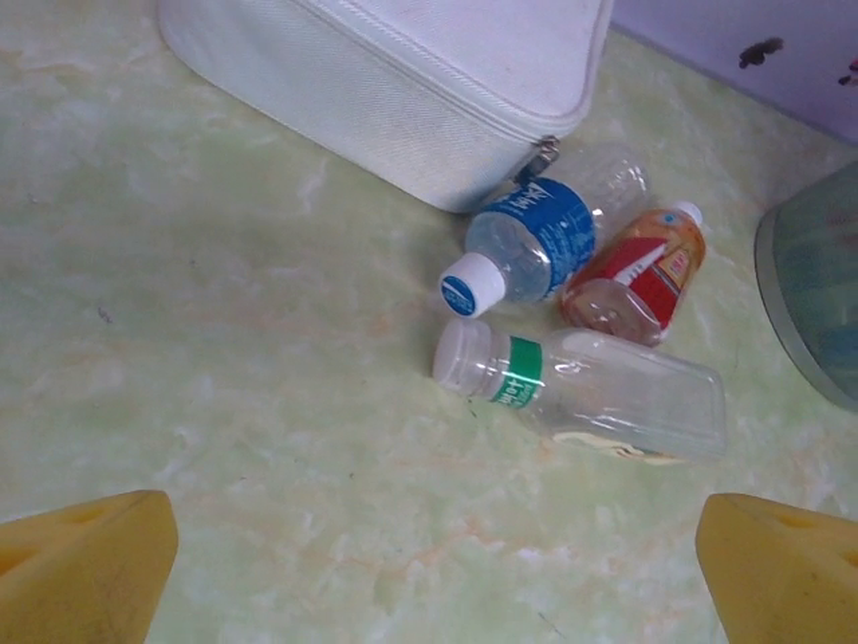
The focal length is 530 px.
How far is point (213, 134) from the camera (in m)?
0.284
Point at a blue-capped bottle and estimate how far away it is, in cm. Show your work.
Location: (534, 235)
Endpoints: (515, 191), (571, 273)
Size in pixels = sqrt((571 - 515)**2 + (273 - 191)**2) = 99 px
Actual size ~ 5.5 cm
Distance from the camera = focal length * actual size / size in pixels = 530 * 5.5 / 99 = 29.4 cm
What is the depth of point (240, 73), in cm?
27.7
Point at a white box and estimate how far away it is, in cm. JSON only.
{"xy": [436, 94], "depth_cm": 25.2}
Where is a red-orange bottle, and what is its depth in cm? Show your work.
Location: (626, 294)
Endpoints: (604, 250), (686, 291)
Size in pixels = sqrt((686 - 604)**2 + (291 - 250)**2) = 92 px
Actual size ~ 5.5 cm
Distance from the camera = focal length * actual size / size in pixels = 530 * 5.5 / 92 = 31.7 cm
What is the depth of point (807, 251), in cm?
42.6
